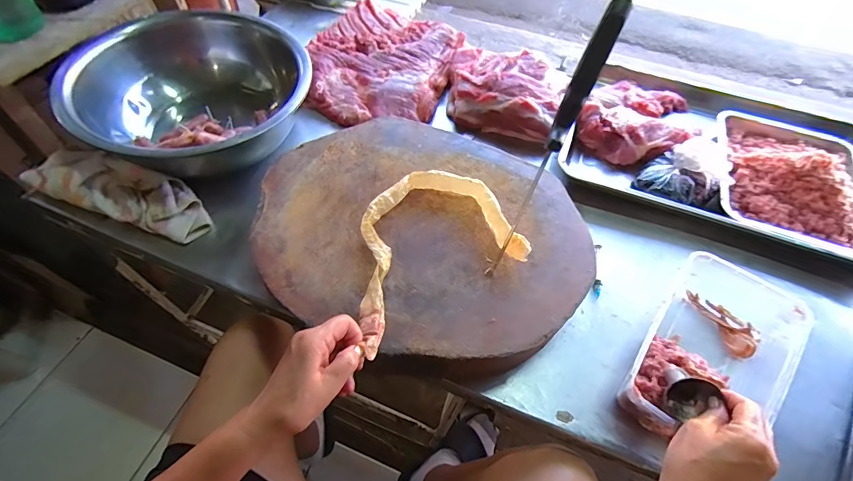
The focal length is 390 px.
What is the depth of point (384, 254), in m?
0.48
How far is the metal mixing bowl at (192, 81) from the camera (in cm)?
69.5
